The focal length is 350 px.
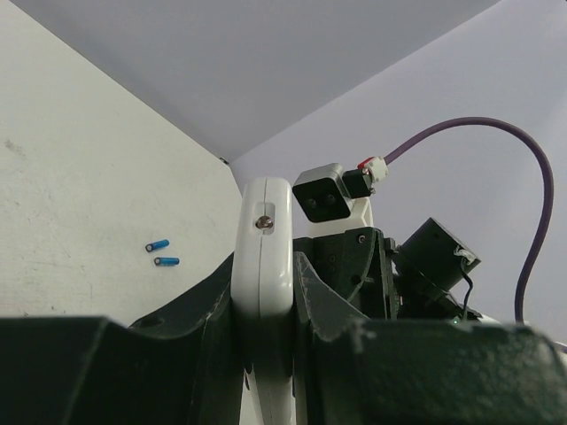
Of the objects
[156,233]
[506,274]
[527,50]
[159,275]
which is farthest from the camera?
[527,50]

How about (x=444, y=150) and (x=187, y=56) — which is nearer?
(x=187, y=56)

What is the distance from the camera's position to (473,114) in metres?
0.823

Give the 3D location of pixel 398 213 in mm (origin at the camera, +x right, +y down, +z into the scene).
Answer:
(277, -6, 828)

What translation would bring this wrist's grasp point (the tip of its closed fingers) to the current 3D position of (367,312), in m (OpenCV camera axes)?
(0.062, 0.047, 0.083)

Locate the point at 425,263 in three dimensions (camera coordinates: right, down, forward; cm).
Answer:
(12.3, 4.0, 29.7)

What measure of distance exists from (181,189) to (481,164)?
0.664 m

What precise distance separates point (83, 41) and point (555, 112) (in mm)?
959

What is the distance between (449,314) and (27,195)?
1.326 ft

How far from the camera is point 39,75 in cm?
42.5

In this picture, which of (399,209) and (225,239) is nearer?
(225,239)

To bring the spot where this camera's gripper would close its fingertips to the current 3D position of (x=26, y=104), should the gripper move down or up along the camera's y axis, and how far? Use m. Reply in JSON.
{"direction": "up", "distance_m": 0.140}

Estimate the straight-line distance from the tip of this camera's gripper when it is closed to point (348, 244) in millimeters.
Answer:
113

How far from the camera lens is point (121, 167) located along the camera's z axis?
1.612 feet

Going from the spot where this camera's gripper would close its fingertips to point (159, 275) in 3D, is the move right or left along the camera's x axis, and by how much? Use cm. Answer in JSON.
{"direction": "left", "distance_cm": 15.1}

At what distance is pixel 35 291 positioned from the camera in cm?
28.3

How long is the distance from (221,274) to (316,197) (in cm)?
18.4

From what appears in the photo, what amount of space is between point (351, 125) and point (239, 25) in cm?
40.3

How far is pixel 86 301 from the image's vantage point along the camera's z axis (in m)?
0.323

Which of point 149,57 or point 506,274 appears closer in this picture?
point 149,57

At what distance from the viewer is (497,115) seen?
2.645 ft

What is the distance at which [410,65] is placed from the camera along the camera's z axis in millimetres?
905

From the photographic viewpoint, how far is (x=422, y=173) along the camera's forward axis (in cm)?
83.1

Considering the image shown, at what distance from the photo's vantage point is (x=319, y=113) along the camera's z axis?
3.185 feet

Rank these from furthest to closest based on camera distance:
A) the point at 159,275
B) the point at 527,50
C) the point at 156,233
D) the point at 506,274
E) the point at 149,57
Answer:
the point at 527,50
the point at 506,274
the point at 149,57
the point at 156,233
the point at 159,275

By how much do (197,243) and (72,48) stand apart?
0.377 meters

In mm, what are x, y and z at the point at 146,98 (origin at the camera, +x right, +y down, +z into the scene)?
(-275, -240, 705)
